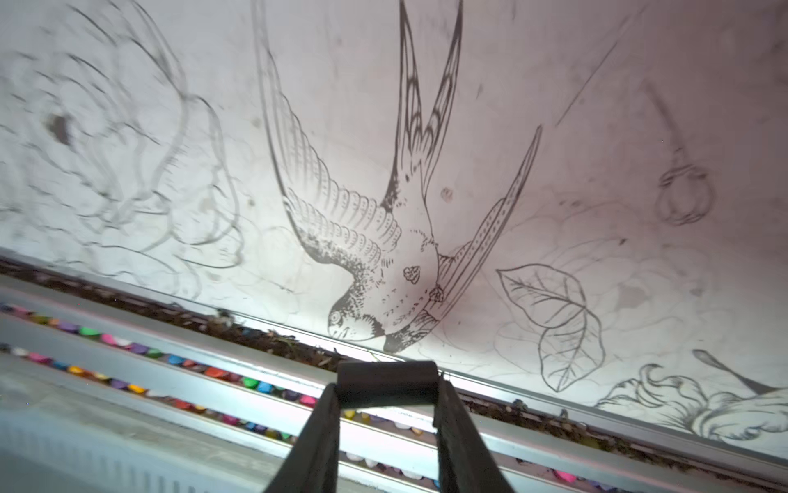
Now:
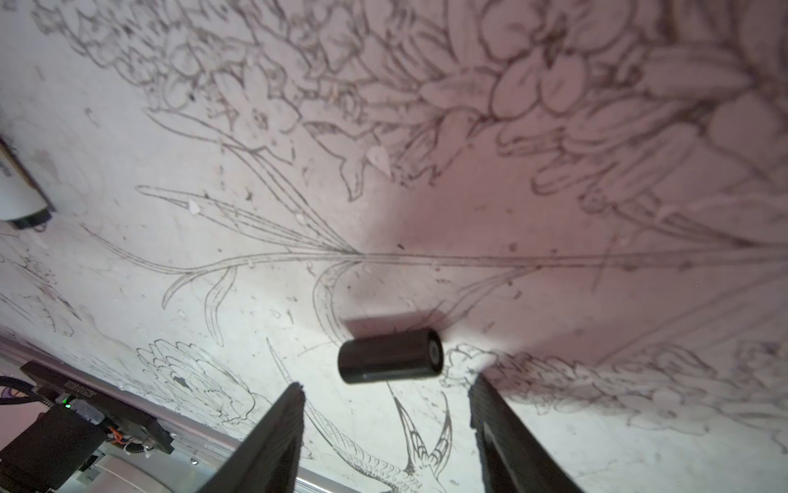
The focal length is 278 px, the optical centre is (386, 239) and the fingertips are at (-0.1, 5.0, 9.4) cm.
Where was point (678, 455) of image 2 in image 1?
out of view
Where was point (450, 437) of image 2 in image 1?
[455, 74]
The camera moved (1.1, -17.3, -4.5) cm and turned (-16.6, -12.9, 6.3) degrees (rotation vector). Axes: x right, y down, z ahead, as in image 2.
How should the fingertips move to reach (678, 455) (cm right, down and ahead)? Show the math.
Match in image 1: out of view, so can't triangulate
Depth by eye ≈ 8.4 cm
Right of the camera ≈ 8.9 cm
Down from the camera ≈ 6.1 cm
Offset = (right, down, depth) - fingertips = (8.9, 6.1, 8.4) - (-0.1, 5.0, 9.4) = (9.0, 1.1, -1.0) cm
Would the fingertips close on that exact spot? no
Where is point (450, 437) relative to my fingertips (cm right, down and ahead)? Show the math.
Match in image 1: (455, 74)
Lens distortion: small
With the camera's turn undone = (455, 74) rotated by (16.6, 12.9, -6.3) degrees = (527, -103)
Parallax in y = -103 - 437 = -540 px
Pixels from centre = -103 - 239 = -342 px
Depth = (focal length * move down - pixels from centre * move ahead) / parallax = (278 * (-17.3) - (-342) * (-4.5)) / (-540) = (-4809.4 - 1539) / (-540) = -6348.4 / (-540) = 11.8 cm
Right of the camera ≈ 2.7 cm
Down from the camera ≈ 7.9 cm
Offset = (right, down, depth) - fingertips = (2.7, 7.9, 11.8) - (-0.1, 5.0, 9.4) = (2.8, 2.9, 2.4) cm
Would the fingertips close on that exact spot? no
